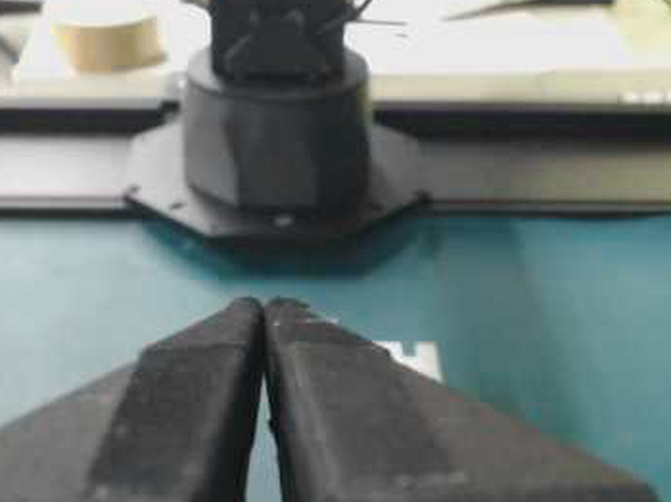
> Could you work out the distance between the surface at x=209, y=62 and the surface at x=349, y=159? Reply in plain English.
Measured point to point, the surface at x=209, y=62 and the surface at x=349, y=159 are 0.093 meters apart.
> Between the surface at x=106, y=483 and the surface at x=369, y=273, which is at greater depth? Reply in plain English.
Of the surface at x=106, y=483 and the surface at x=369, y=273, the one farther from the camera is the surface at x=369, y=273.
> How much distance separates the camera from the surface at x=91, y=31? Reply in plain English.
The surface at x=91, y=31 sits 1.012 meters from the camera.
> Distance of the surface at x=209, y=62 from the lens? Reply in plain English.
The surface at x=209, y=62 appears at a camera distance of 0.673 meters.
> In this image, is the surface at x=512, y=106 over 2 meters away from the camera? Write 1 for yes and 0 for no.
0
> Kindly provide the distance between the surface at x=369, y=273 and the surface at x=512, y=106. Reply in plain English.
The vector from the surface at x=369, y=273 to the surface at x=512, y=106 has a length of 0.226 meters.
> Distance from the surface at x=106, y=483 to the surface at x=91, y=31? Reply in plain English.
As the crow flies, the surface at x=91, y=31 to the surface at x=106, y=483 is 0.960 meters.
> From where this photo was taken, how far away is the surface at x=349, y=159? Reply in plain English.
From the viewpoint of this photo, the surface at x=349, y=159 is 0.687 meters away.
